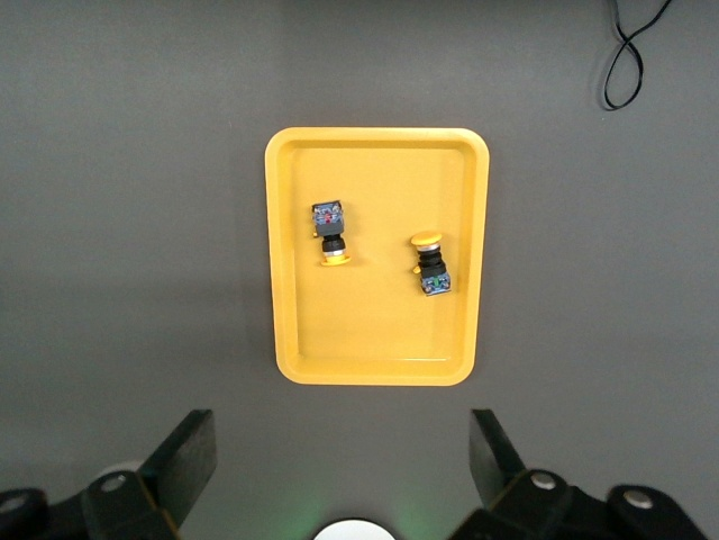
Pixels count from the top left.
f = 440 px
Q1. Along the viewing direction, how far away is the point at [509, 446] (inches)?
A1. About 4.9 inches.

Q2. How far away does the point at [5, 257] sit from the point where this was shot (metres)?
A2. About 0.589 metres.

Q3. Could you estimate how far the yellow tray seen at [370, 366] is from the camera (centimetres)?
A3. About 60.4 centimetres.

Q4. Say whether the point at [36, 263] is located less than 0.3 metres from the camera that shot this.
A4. No.

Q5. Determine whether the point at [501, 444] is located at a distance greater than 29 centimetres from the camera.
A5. No.

